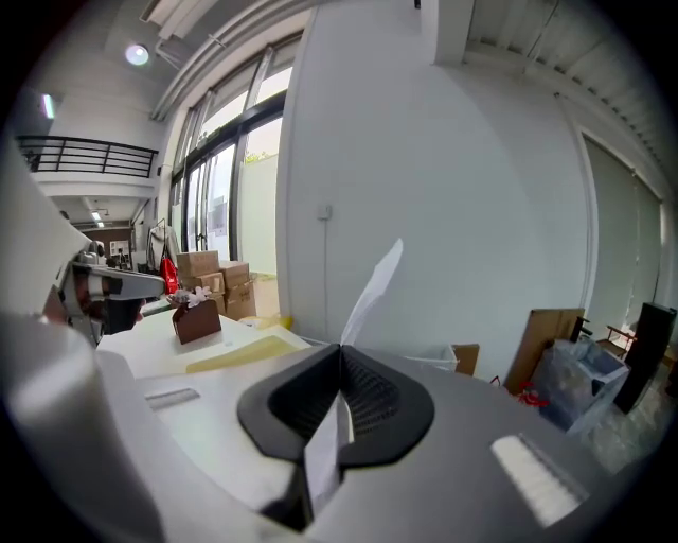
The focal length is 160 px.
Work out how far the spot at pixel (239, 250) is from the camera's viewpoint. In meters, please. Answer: The spot at pixel (239, 250) sits about 1.700m away.
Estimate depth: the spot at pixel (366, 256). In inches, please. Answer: About 35.3in from the camera.
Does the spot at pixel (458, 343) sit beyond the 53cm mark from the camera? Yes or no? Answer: Yes.
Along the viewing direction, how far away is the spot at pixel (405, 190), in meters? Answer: I'd estimate 0.779m.
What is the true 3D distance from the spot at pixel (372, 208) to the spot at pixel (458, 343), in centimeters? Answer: It's about 93.3cm.
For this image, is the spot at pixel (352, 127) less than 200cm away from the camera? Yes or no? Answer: Yes.
